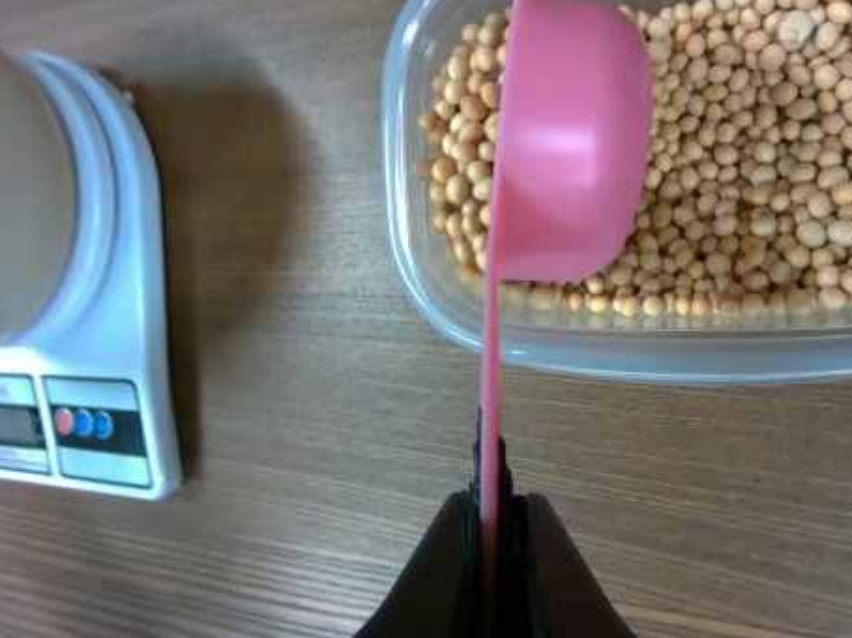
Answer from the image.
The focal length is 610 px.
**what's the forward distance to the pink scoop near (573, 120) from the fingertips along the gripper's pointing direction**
Around 52 mm.

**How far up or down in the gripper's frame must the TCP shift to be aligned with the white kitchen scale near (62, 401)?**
101 mm down.

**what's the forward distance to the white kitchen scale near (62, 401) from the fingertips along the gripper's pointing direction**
Around 181 mm.

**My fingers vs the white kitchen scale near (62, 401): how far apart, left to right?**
221 mm to the left.

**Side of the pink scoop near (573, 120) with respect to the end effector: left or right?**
Right.

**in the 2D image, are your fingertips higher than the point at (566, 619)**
Yes.

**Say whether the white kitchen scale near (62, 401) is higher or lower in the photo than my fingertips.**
Higher.

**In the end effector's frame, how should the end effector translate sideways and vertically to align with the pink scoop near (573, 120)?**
15 mm to the right, 54 mm up.

